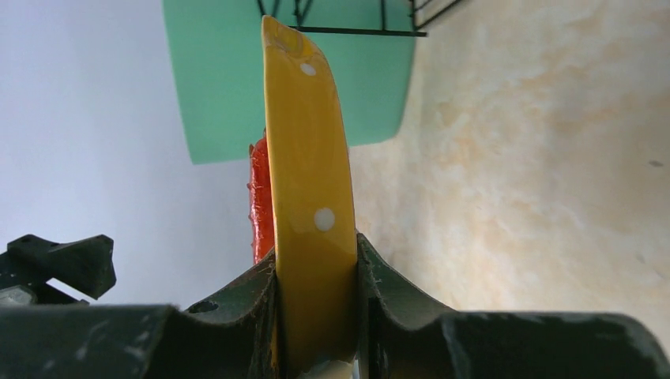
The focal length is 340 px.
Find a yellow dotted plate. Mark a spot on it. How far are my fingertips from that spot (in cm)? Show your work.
Where the fingertips would meet: at (326, 239), depth ≈ 14.9 cm
Yellow dotted plate: at (310, 177), depth ≈ 9.9 cm
Forward = object depth - fingertip depth = 9.9 - 14.9 = -5.0 cm
Right of the fingertips ≈ -0.3 cm
Down from the fingertips ≈ -2.5 cm
Straight-line distance = √(forward² + right² + down²) = √((-5.0)² + (-0.3)² + (-2.5)²) = 5.6 cm
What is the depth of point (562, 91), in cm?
21.8
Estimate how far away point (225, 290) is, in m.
0.085
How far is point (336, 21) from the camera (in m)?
0.339
